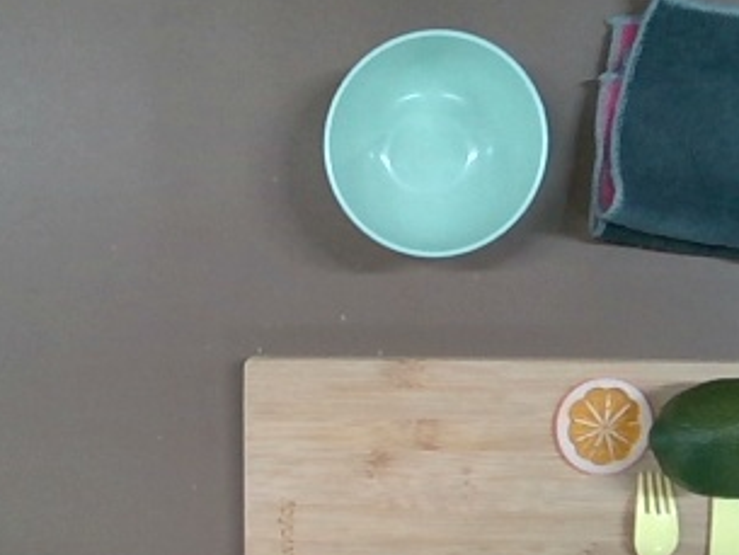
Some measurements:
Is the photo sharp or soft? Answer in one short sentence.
The photo is slightly soft, with fine details a little blurred.

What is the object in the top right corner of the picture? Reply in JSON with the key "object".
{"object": "folded cloth"}

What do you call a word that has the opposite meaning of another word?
An antonym

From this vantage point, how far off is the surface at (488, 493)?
It's about 563 millimetres away.

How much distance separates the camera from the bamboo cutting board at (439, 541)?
The bamboo cutting board at (439, 541) sits about 564 millimetres away.

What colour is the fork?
Pale yellow

